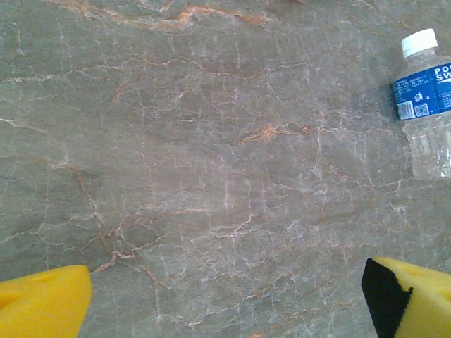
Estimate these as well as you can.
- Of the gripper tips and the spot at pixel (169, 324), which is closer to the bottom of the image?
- The spot at pixel (169, 324) is closer to the bottom edge than the gripper tips.
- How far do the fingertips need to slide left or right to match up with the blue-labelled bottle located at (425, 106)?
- Probably 21.0 centimeters to the right.
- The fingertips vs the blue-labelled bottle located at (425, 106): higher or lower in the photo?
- In the photo, the fingertips appear lower than the blue-labelled bottle located at (425, 106).
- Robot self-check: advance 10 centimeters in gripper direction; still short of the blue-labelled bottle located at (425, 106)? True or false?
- true
